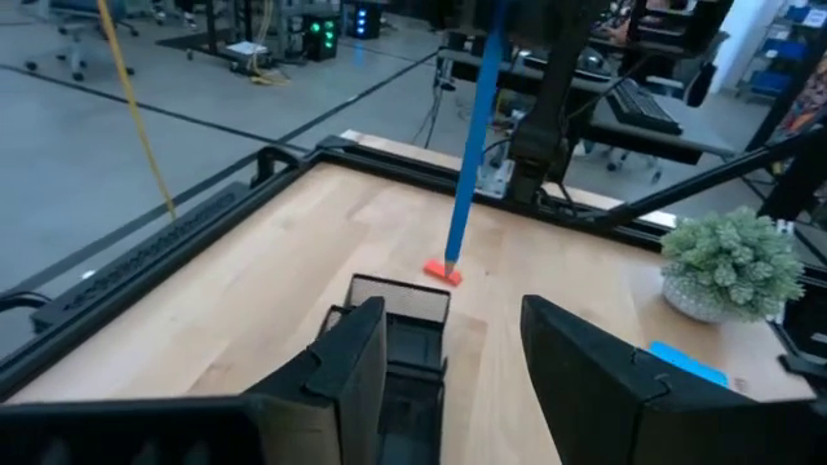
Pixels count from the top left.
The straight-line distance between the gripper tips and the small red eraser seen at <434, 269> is 432 mm.
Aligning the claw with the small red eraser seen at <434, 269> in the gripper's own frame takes 11 mm right and 169 mm down.
